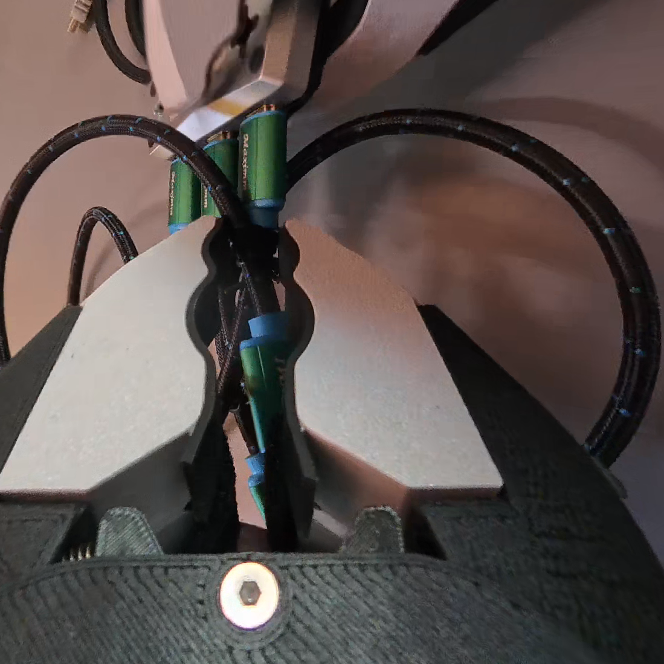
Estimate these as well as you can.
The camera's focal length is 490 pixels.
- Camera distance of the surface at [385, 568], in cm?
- roughly 5.7 centimetres
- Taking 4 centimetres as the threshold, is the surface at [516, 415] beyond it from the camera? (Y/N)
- Y
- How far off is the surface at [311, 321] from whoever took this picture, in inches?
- roughly 3.6 inches
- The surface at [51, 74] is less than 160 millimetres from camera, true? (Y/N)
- N
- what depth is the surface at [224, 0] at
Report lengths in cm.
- roughly 10.1 centimetres
